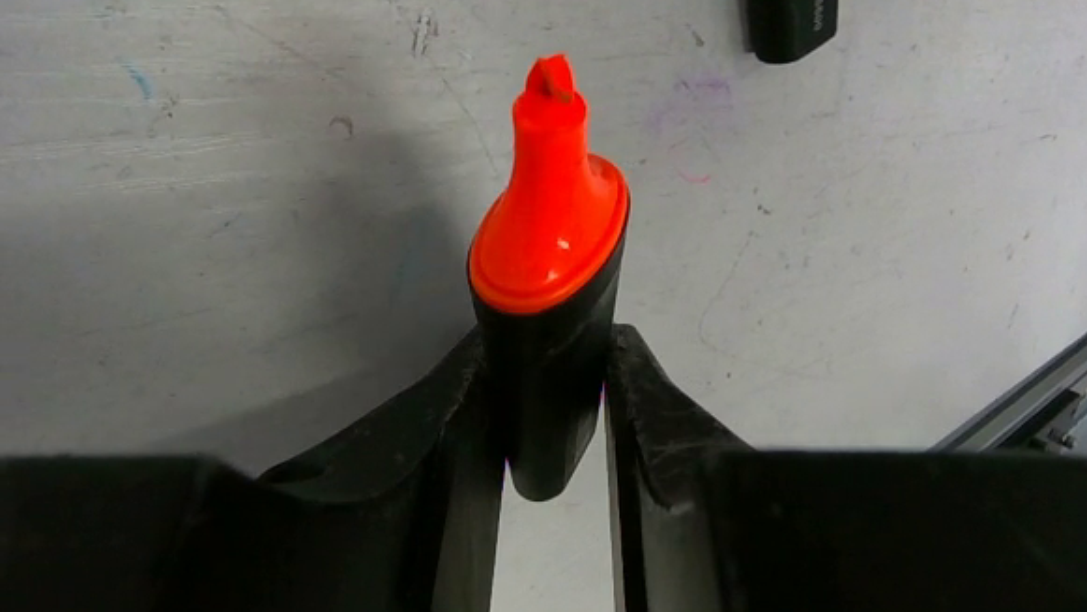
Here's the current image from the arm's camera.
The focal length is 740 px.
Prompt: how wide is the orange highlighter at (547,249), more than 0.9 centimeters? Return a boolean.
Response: true

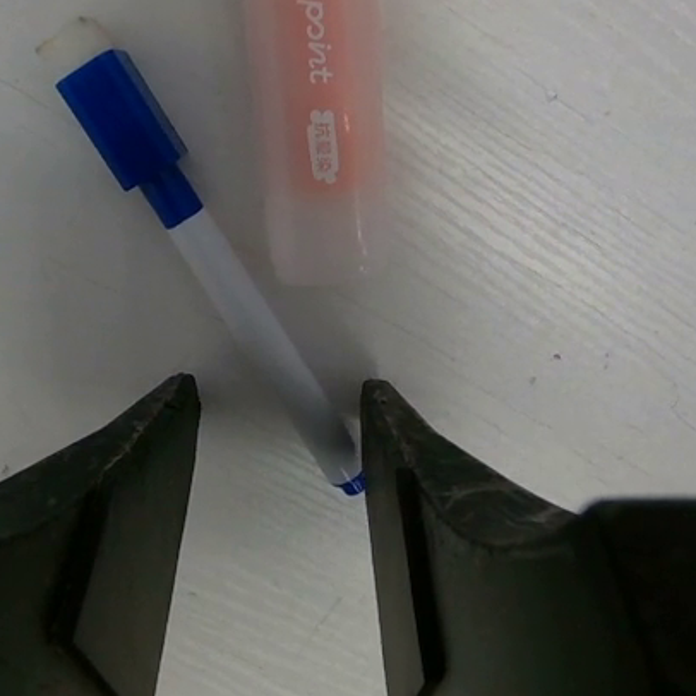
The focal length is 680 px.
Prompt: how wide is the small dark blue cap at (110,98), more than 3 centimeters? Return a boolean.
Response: false

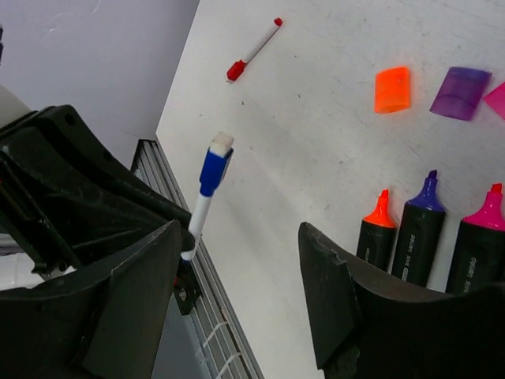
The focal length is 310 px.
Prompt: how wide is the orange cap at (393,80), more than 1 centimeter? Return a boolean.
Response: true

